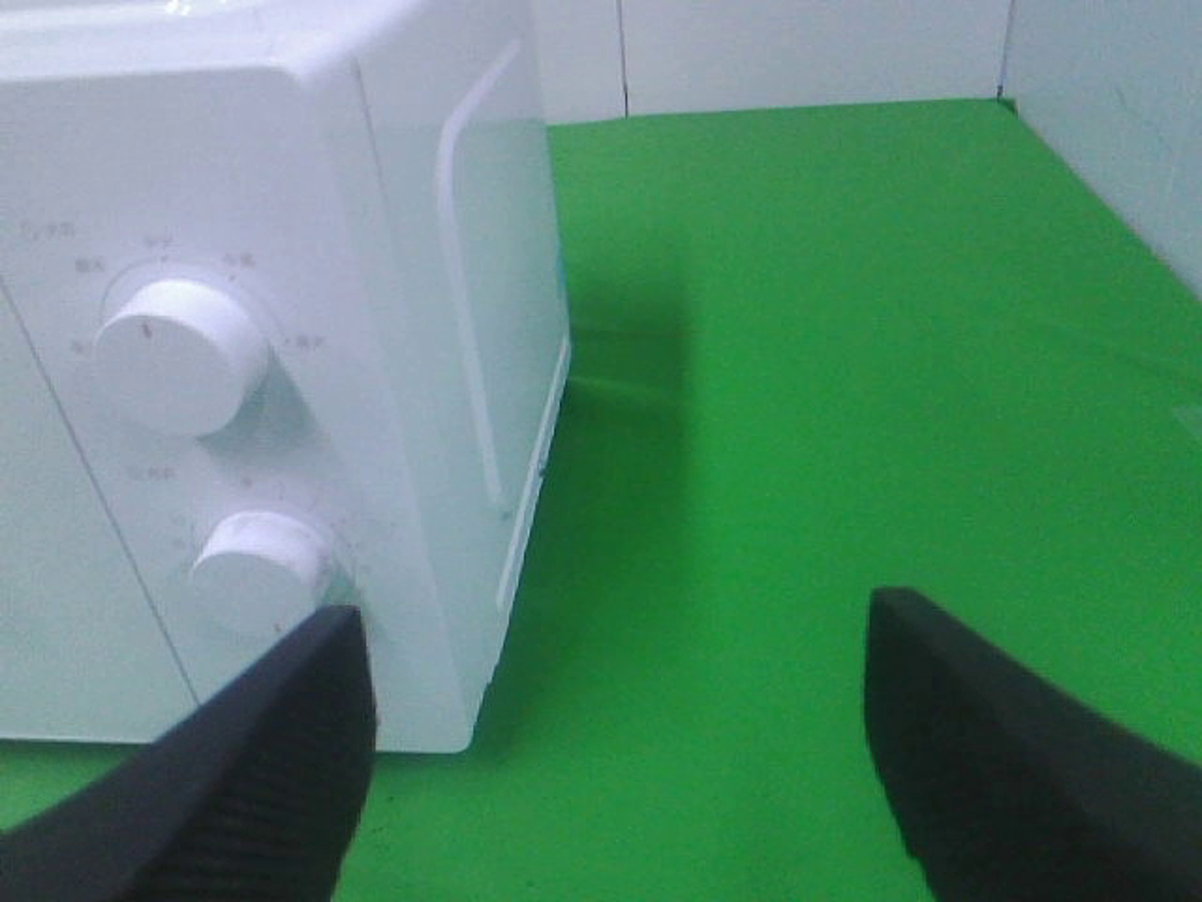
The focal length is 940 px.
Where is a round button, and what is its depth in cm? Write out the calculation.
Position in the image: (181, 357)
Edges: (127, 415), (234, 301)
Apparent size = √((234 − 127)² + (415 − 301)²) = 156 px
Physical size ≈ 4.0 cm
Distance = focal length × physical size / apparent size = 940 × 4.0 / 156 = 24.1 cm
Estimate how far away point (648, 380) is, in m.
0.568
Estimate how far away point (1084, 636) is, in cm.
38.7
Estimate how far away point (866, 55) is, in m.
0.931
